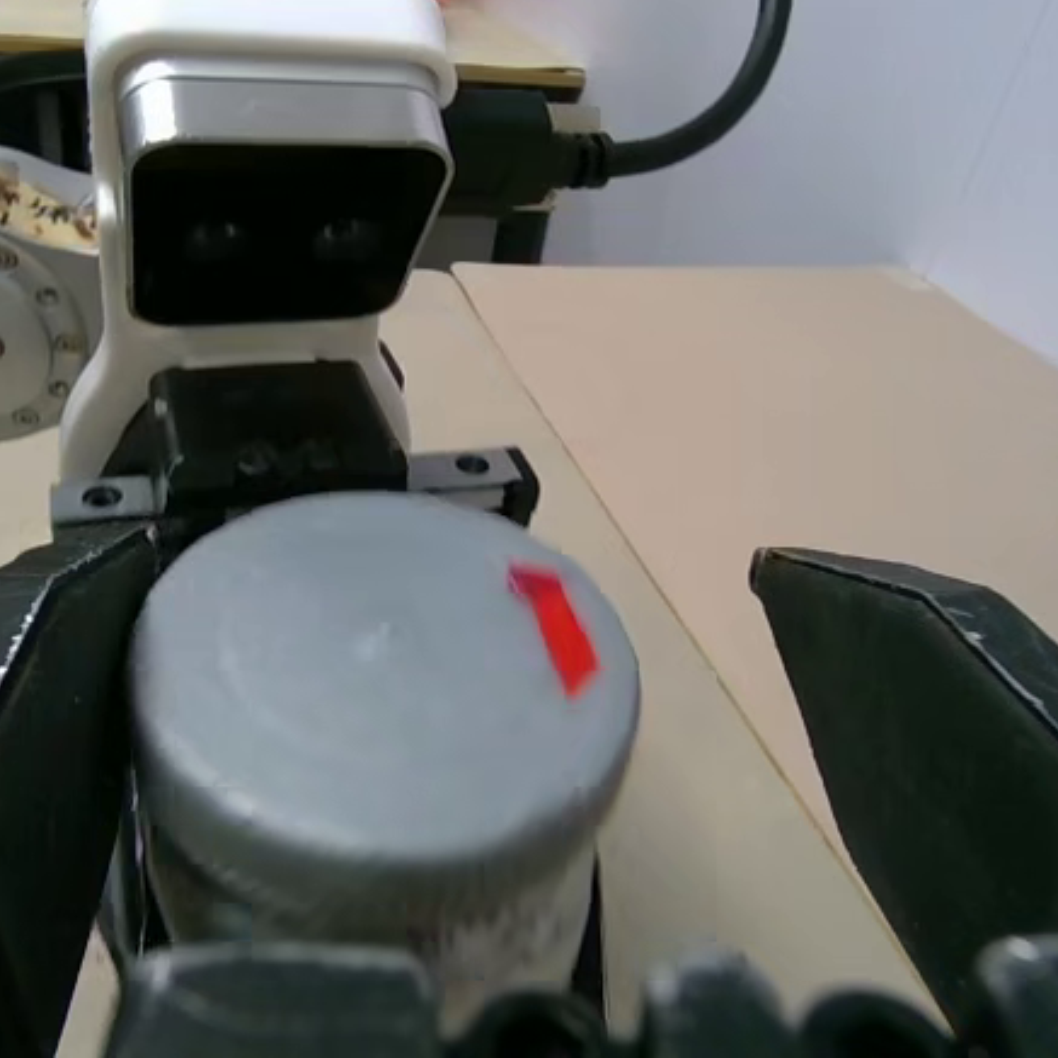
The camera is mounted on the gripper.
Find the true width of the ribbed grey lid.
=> About 1.8 inches.
